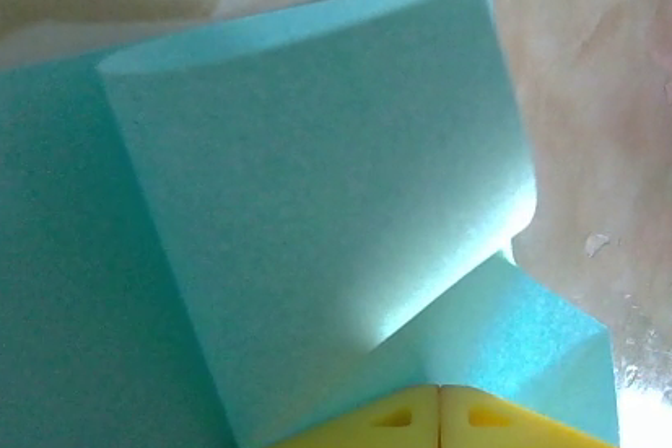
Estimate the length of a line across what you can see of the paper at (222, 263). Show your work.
True span ≈ 4.5 cm
Endpoints: (170, 36), (264, 444)
Span in the image = √((264 − 170)² + (444 − 36)²) = 419 px
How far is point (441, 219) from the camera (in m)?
0.09
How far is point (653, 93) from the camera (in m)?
0.16
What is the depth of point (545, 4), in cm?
11.1
